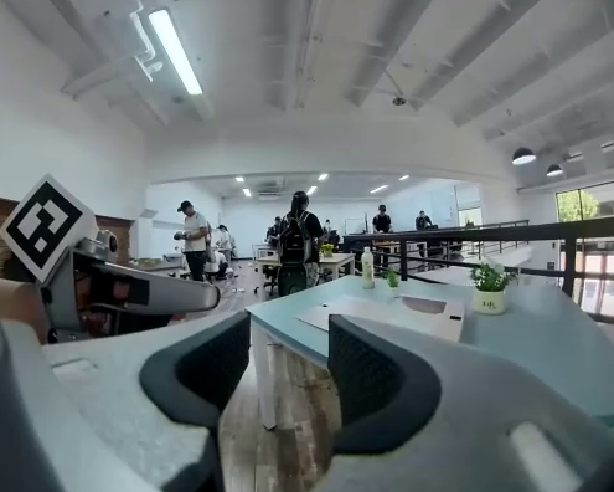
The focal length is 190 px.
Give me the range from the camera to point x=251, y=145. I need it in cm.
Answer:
260.1 centimeters
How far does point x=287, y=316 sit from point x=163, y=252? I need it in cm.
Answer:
364.3 centimeters
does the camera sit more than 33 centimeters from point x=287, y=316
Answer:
Yes
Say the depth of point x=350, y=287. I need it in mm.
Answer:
959 millimeters
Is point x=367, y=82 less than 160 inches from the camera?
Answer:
Yes
